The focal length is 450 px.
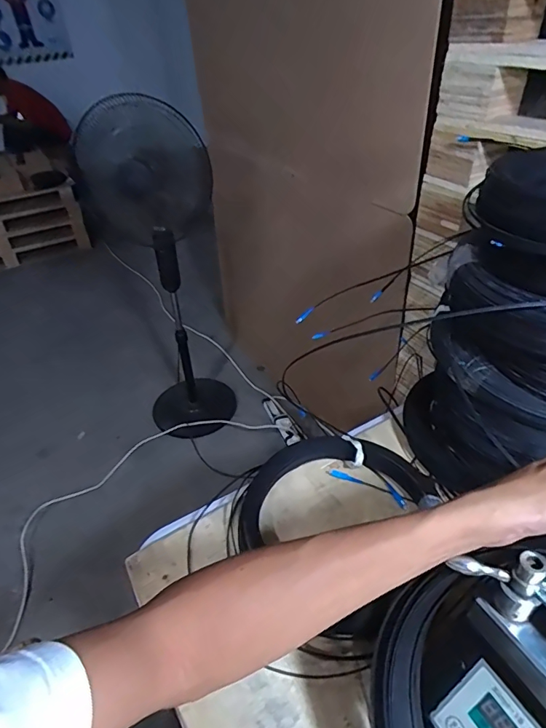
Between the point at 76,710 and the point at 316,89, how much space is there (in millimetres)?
1553

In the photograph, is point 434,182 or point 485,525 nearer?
point 485,525

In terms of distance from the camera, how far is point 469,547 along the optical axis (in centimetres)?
35.0

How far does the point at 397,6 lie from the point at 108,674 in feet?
5.64

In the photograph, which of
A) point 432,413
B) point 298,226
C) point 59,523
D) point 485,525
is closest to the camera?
point 485,525

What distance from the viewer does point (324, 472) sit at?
0.77 metres

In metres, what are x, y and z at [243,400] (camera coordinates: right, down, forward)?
(-0.138, 0.172, 2.114)

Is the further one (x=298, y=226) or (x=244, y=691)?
(x=298, y=226)

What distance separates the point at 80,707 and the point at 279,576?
141 mm

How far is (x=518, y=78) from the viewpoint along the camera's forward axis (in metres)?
0.86

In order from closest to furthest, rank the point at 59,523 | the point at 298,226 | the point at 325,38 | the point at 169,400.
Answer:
the point at 325,38 → the point at 59,523 → the point at 298,226 → the point at 169,400

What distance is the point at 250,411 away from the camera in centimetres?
204.5

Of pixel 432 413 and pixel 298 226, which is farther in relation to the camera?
pixel 298 226

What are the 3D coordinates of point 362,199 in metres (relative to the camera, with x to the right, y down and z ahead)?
(0.343, -0.634, 1.739)

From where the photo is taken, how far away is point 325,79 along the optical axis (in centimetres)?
138.9

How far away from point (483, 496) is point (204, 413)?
5.696 feet

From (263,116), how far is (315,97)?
0.19m

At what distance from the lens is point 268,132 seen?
1418 mm

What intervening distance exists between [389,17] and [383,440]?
131.4 centimetres

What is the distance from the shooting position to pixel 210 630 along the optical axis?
0.31m

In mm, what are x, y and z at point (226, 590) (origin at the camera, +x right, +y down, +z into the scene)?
(-34, 162, 323)

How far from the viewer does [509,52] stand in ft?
2.58

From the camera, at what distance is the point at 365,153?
1.66 meters
